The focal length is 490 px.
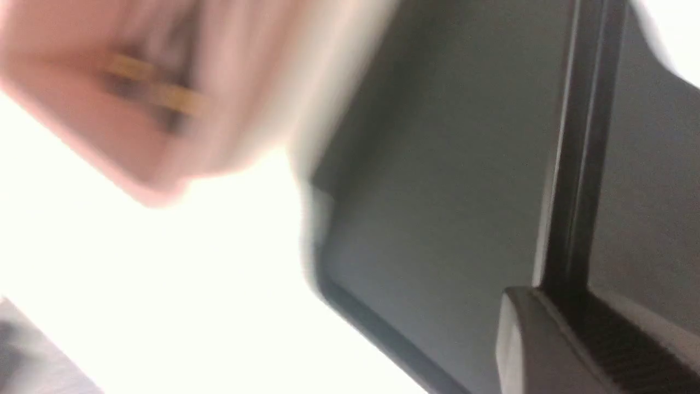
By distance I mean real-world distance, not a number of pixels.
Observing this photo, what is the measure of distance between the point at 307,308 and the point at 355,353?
0.158 ft

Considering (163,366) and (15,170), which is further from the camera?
(15,170)

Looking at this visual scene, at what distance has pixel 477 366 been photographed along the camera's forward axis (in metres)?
0.311

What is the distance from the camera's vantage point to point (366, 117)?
0.356 metres

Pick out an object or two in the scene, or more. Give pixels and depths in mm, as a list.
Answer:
- stick (581, 137): 105 mm
- tray (438, 191): 331 mm

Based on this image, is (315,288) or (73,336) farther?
(73,336)

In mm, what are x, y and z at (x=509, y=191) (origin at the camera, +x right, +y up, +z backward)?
(101, 6, -314)

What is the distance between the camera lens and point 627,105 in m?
0.289

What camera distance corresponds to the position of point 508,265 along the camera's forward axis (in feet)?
1.014

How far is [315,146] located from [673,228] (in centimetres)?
23.3

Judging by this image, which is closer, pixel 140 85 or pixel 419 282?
pixel 419 282

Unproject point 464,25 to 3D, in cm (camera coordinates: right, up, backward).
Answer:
(7.7, 11.8, -33.5)

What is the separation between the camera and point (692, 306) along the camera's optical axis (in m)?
0.267

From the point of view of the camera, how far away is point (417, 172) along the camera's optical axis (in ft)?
1.109

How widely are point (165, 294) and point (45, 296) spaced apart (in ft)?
0.465

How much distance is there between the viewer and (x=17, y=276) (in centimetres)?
48.2

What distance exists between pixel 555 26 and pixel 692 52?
8.0 centimetres

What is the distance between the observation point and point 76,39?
0.399 meters
